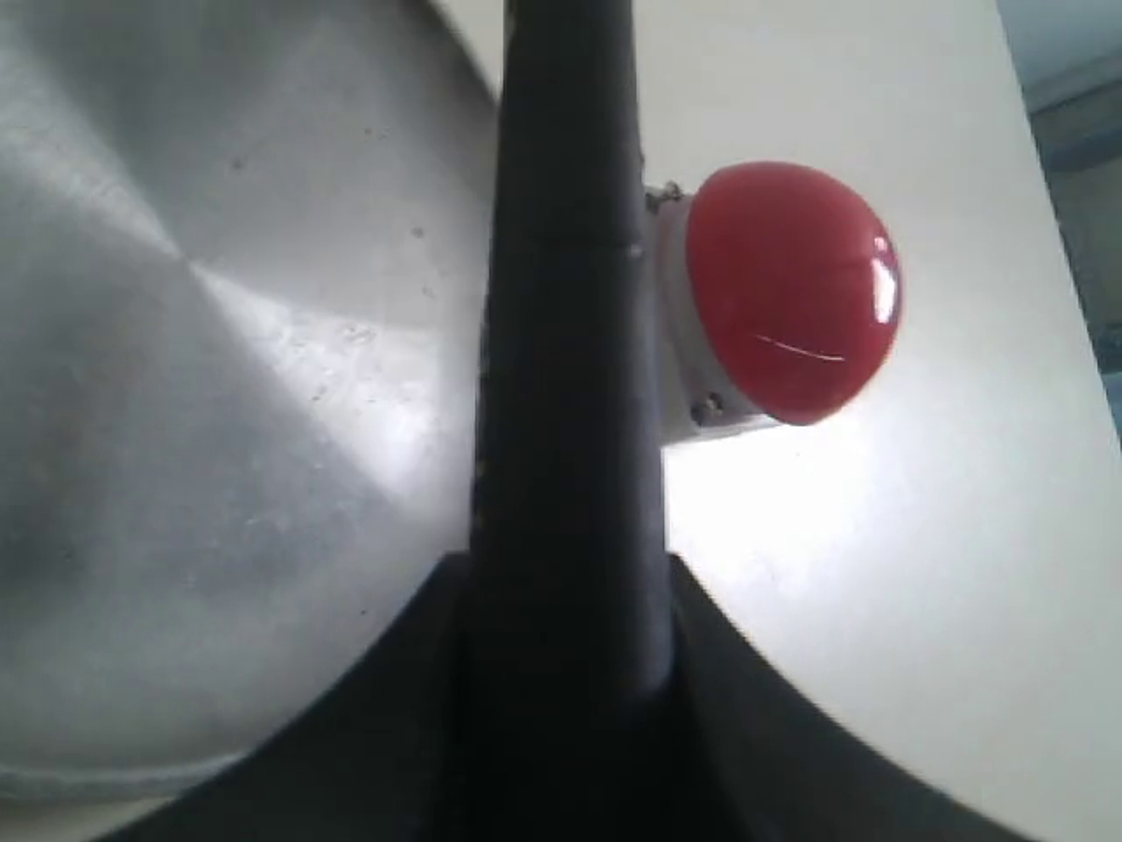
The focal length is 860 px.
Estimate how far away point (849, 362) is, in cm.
27.4
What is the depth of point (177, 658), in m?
0.167
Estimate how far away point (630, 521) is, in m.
0.092
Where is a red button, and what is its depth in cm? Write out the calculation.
Location: (793, 264)
Opposite edges: (757, 163), (838, 408)
Size in pixels = sqrt((838 - 757)**2 + (408 - 163)**2) = 258 px
Actual size ~ 8.5 cm
Depth = focal length * actual size / size in pixels = 860 * 8.5 / 258 = 28.3 cm
